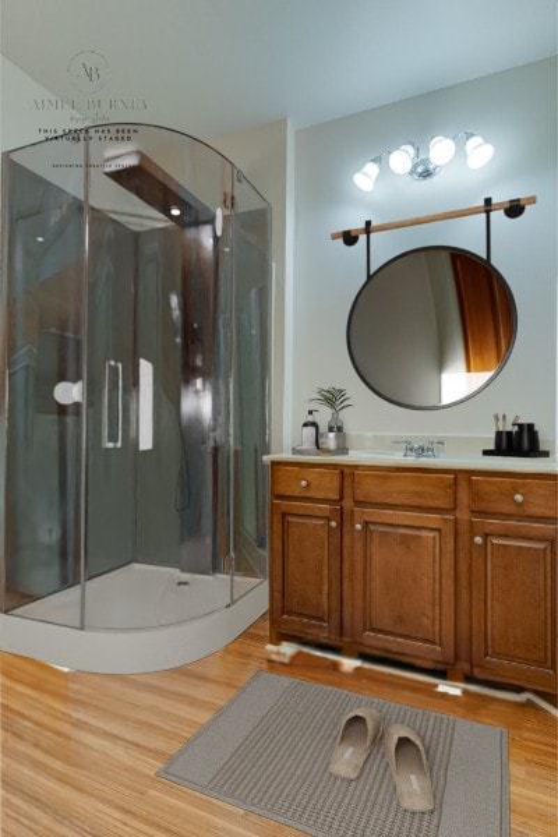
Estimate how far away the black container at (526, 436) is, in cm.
199.1
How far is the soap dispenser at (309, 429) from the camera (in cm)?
234.2
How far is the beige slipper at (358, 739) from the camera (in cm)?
145.5
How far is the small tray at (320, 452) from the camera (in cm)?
222.9
